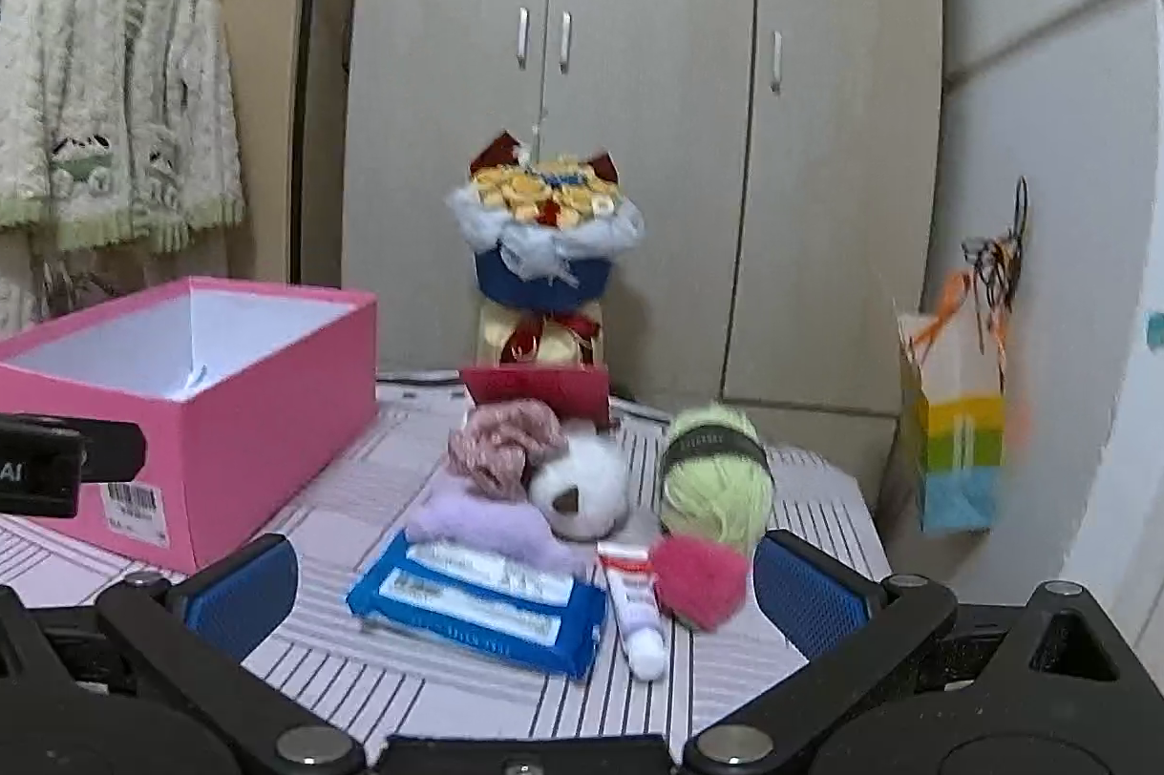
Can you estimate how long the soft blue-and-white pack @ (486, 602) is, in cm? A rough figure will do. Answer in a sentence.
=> Judging from the image, the soft blue-and-white pack @ (486, 602) is about 12 cm long.
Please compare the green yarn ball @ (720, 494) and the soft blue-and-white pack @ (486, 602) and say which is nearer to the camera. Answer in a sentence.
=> Weighing the green yarn ball @ (720, 494) against the soft blue-and-white pack @ (486, 602) for camera distance, the nearer is the soft blue-and-white pack.
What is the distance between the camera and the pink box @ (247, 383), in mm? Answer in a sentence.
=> Relative to the camera, the pink box @ (247, 383) sits at a depth of 398 mm.
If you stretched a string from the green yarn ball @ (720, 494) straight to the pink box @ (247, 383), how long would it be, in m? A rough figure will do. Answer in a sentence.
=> The direct distance between the green yarn ball @ (720, 494) and the pink box @ (247, 383) works out to 0.30 m.
